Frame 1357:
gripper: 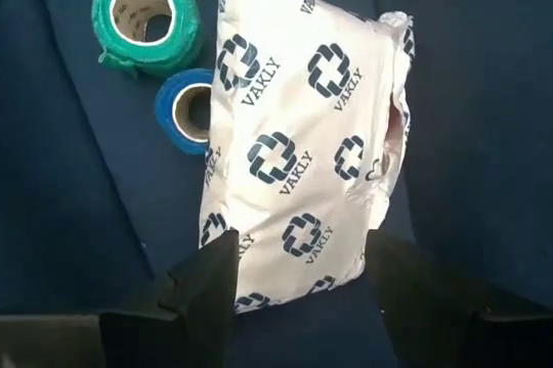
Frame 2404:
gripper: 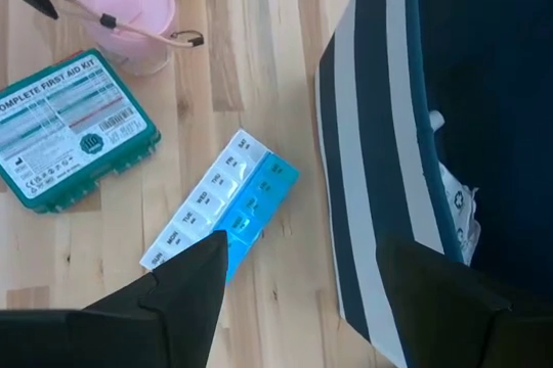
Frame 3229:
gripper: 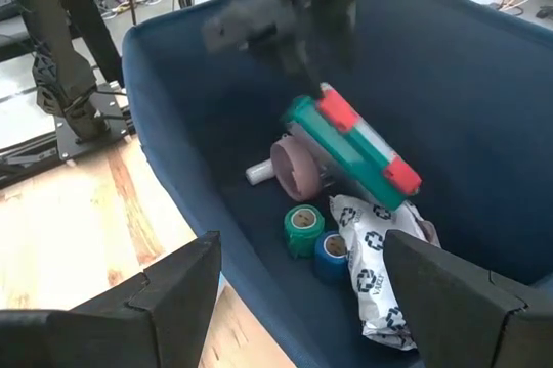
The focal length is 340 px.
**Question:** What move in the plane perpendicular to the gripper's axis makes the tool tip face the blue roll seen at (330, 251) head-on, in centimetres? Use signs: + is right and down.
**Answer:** 5.6, 14.4

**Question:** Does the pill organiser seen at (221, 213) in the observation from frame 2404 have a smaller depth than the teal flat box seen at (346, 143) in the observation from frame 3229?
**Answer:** no

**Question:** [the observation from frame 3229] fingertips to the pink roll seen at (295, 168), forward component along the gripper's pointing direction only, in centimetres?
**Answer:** 29.5

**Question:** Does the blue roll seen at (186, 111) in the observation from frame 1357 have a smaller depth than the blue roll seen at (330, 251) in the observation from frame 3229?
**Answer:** yes

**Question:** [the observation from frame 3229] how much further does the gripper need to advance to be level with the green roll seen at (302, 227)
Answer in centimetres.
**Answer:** 26.1

